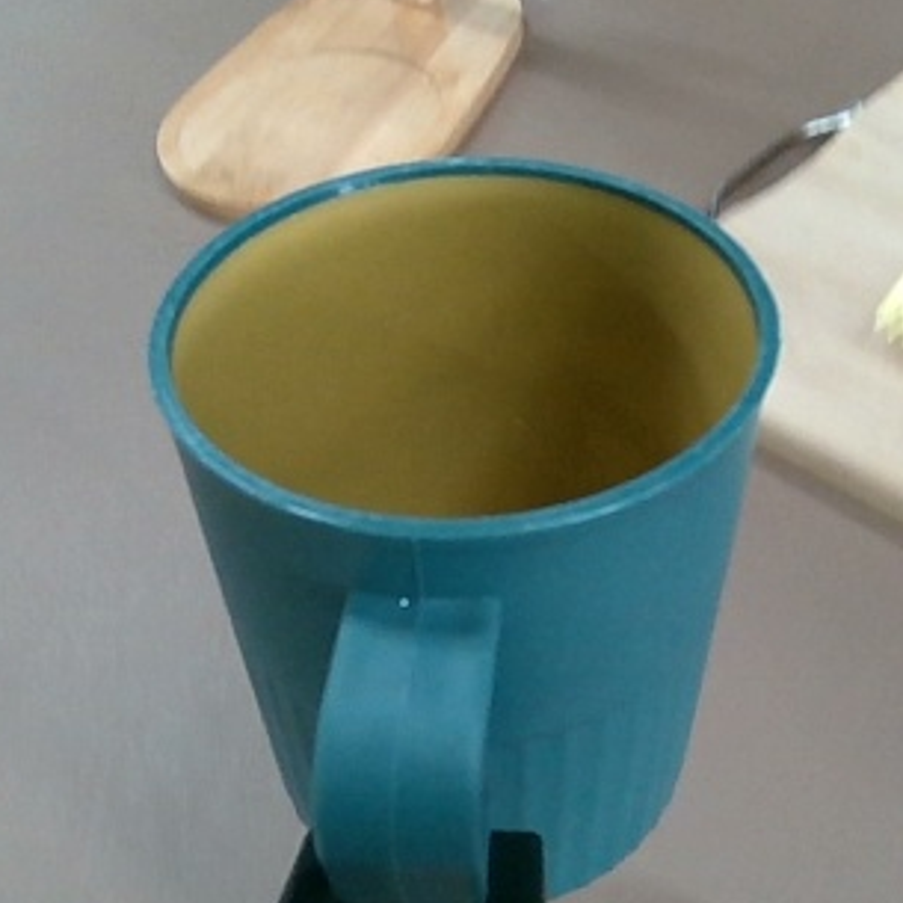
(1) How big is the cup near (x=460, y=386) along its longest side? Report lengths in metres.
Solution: 0.110 metres
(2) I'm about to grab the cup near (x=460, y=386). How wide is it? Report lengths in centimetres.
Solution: 6.7 centimetres
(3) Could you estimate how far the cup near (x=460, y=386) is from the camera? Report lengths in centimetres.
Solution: 19.3 centimetres
